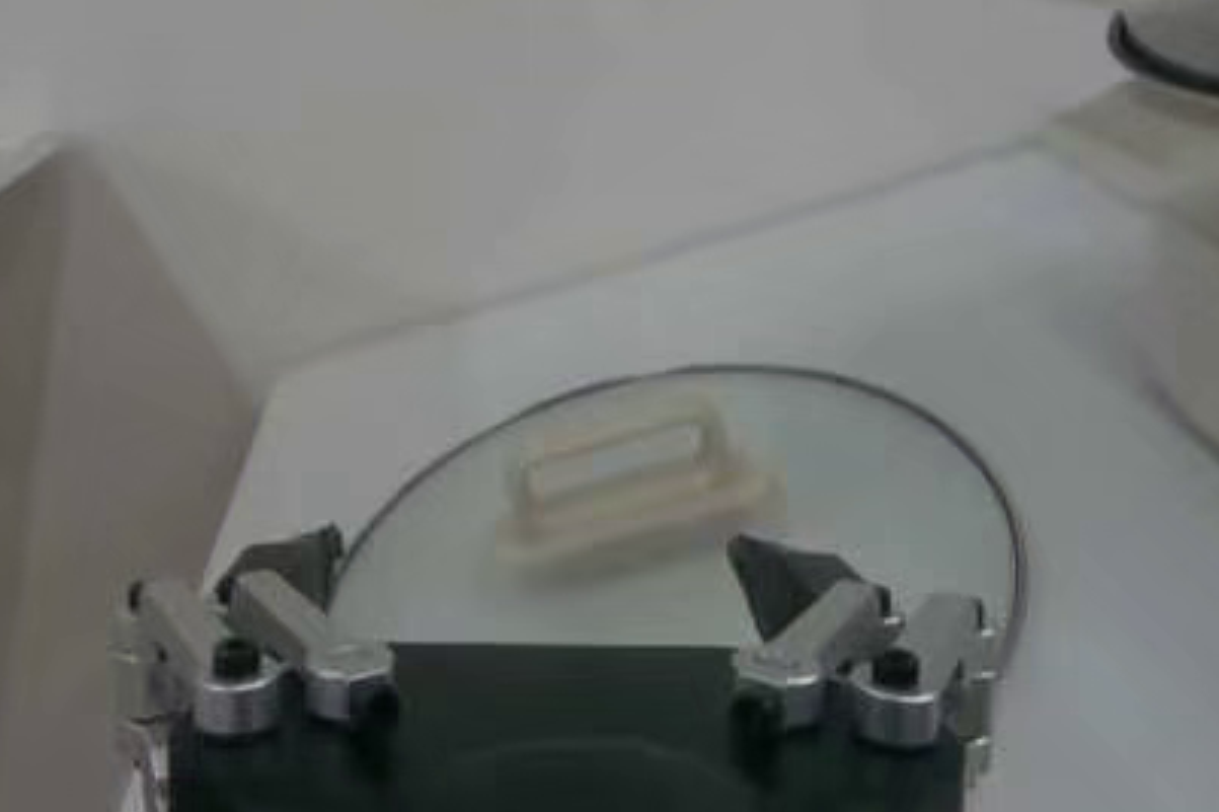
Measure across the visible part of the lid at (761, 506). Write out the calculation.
Physical size: about 27.1 cm
Opposite edges: (390, 506), (1010, 506)
Size in the image = 1010 - 390 = 620 px
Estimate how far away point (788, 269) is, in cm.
59.0
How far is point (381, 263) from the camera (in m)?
0.67
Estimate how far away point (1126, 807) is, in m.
0.26
